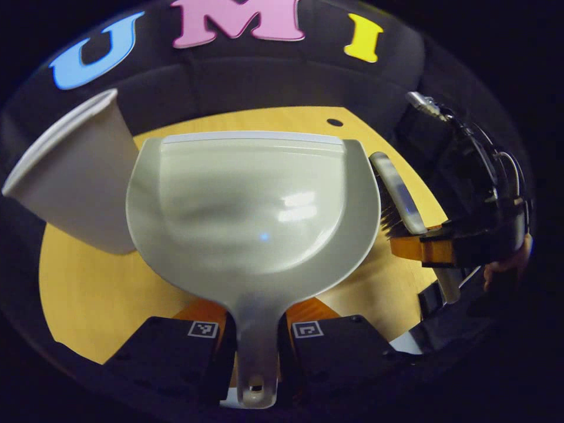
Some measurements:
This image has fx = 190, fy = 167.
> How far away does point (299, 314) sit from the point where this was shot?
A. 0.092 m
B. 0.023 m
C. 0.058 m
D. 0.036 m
A
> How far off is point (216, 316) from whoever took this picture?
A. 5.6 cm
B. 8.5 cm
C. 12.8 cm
B
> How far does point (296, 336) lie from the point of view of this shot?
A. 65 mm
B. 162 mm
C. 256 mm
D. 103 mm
A
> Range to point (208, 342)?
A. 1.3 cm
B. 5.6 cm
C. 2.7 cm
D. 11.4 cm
B
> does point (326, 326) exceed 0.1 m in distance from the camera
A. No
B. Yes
A
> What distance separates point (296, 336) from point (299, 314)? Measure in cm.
2.7 cm
